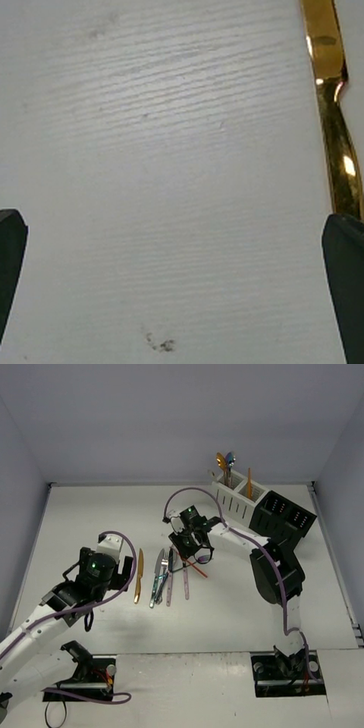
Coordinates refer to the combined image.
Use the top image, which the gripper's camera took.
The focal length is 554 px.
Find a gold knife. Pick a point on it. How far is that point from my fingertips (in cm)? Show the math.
Where the fingertips would meet: at (173, 223), depth: about 14.9 cm
Gold knife: at (325, 54), depth: about 30.4 cm
Ahead = object depth - fingertip depth = 30.4 - 14.9 = 15.5 cm
Right of the fingertips: about 7.8 cm
Down from the fingertips: about -7.6 cm
Total distance = sqrt(ahead^2 + right^2 + down^2) = sqrt(15.5^2 + 7.8^2 + (-7.6)^2) = 18.9 cm
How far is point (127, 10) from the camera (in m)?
0.328
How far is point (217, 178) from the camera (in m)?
0.309
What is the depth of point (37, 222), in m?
0.325
